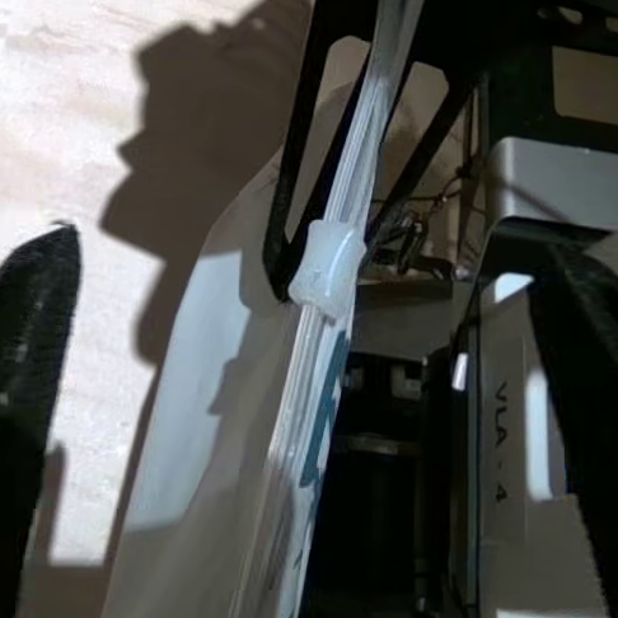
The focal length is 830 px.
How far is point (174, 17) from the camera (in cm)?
34.7
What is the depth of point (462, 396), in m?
0.47
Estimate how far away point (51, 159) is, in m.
0.31
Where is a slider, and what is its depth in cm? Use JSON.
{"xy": [324, 262], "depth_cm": 11.1}
